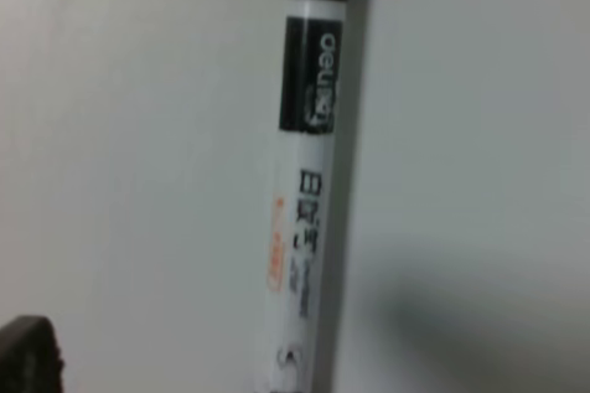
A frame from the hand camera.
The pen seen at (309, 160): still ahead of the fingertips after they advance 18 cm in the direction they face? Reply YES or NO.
NO
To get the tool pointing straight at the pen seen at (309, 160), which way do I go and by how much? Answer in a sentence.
Aiming the tool tip at the pen seen at (309, 160) without moving forward requires 0.7 cm to the left and 0.7 cm up.
